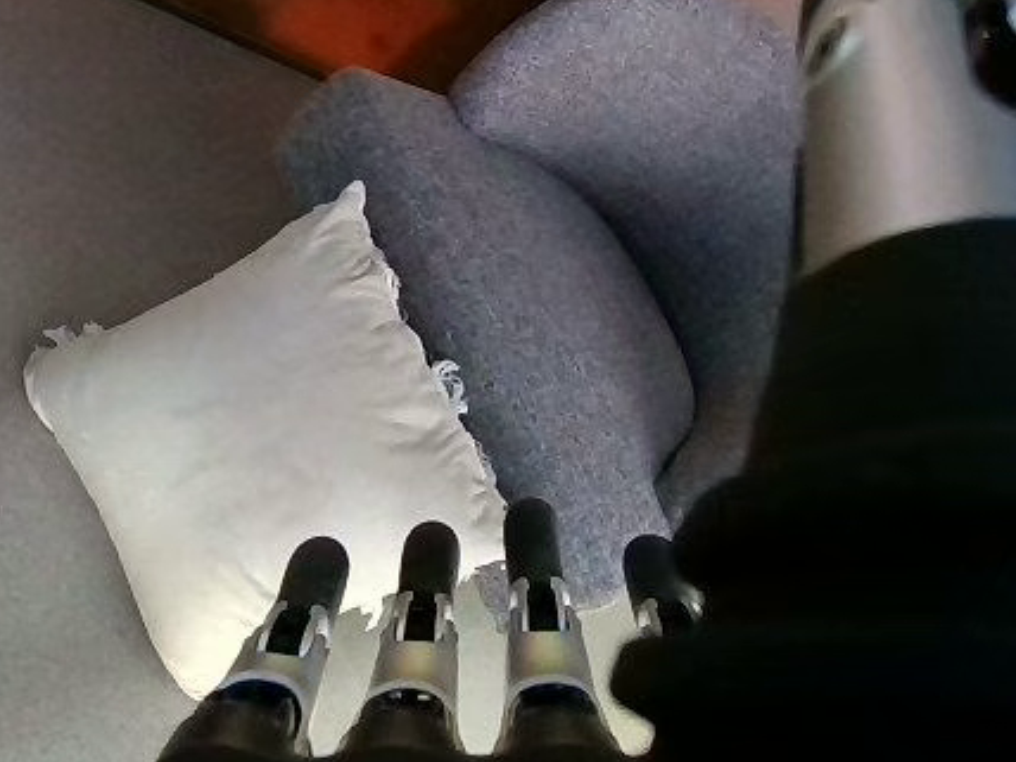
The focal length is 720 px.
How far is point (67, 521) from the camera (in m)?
0.695
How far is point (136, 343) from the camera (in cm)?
67.8
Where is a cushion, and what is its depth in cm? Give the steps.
Position in the image: (248, 437)
Endpoints: (107, 531), (431, 368)
Span in pixels = √((431 - 107)² + (531 - 368)²) = 363 px
Physical span ≈ 33.0 cm
Depth = focal length × physical span / span in pixels = 720 × 33.0 / 363 = 65.5 cm
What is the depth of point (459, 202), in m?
0.747
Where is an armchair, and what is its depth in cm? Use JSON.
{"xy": [559, 259], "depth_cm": 85.2}
